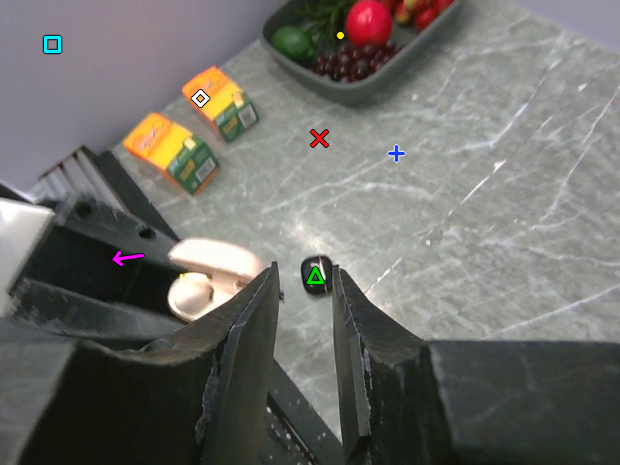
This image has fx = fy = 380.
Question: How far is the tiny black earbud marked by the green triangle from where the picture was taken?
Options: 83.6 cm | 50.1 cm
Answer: 50.1 cm

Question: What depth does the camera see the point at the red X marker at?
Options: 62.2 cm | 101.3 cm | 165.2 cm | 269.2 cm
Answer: 62.2 cm

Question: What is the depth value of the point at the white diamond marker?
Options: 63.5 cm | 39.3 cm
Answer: 63.5 cm

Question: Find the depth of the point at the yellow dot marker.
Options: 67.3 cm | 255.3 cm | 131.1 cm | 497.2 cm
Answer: 67.3 cm

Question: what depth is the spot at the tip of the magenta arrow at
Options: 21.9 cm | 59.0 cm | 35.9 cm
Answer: 21.9 cm

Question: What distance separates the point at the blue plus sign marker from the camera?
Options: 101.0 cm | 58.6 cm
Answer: 58.6 cm

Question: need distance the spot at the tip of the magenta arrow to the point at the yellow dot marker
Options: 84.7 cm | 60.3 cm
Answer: 60.3 cm

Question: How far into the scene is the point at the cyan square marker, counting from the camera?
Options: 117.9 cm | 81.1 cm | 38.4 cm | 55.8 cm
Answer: 55.8 cm

